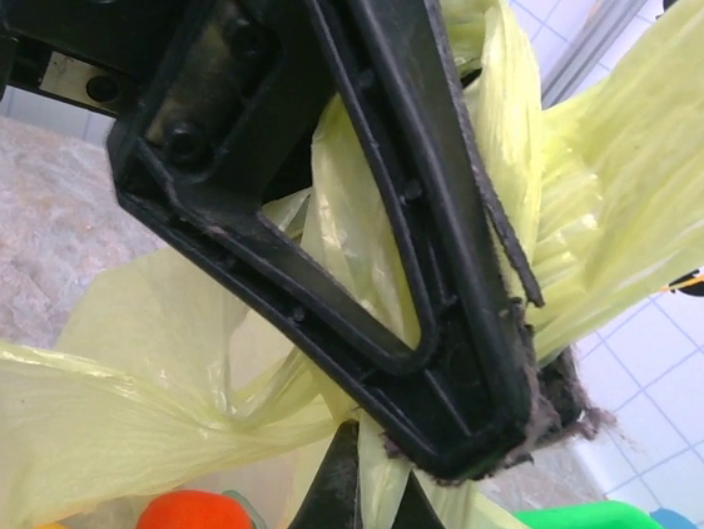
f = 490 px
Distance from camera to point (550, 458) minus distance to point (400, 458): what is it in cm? 49.9
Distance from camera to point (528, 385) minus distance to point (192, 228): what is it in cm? -2.6
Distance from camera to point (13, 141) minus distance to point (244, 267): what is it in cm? 42.3
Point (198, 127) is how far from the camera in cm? 8.2
